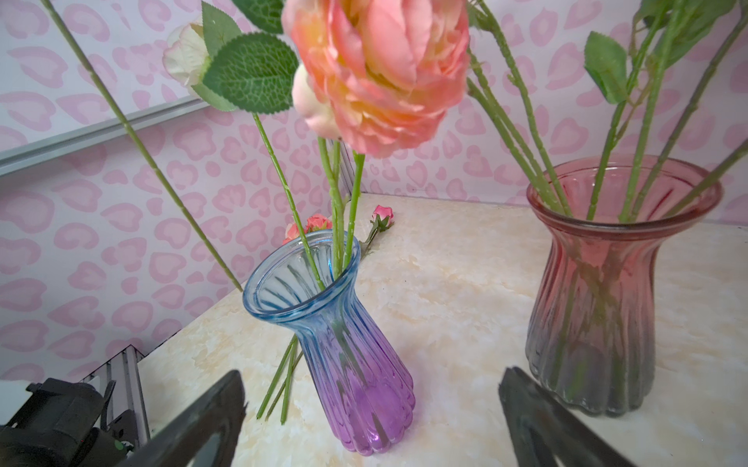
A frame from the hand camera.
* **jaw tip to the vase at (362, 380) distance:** 0.164m
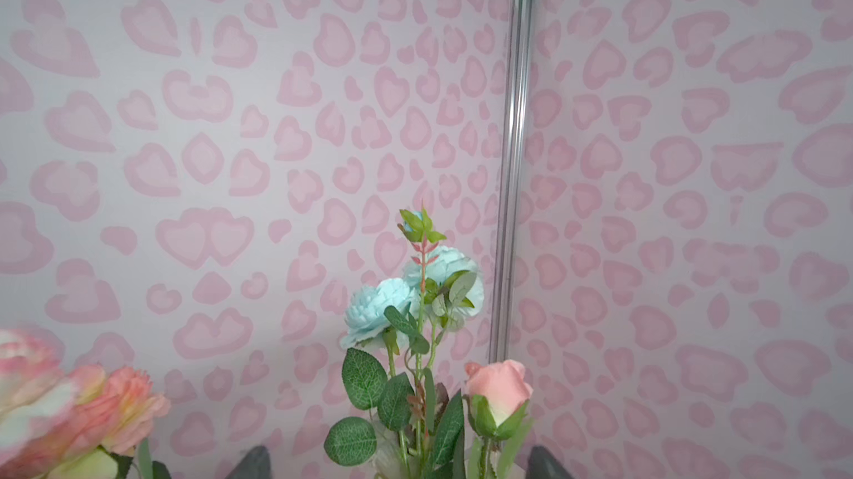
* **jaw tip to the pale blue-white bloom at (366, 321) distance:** 0.201m
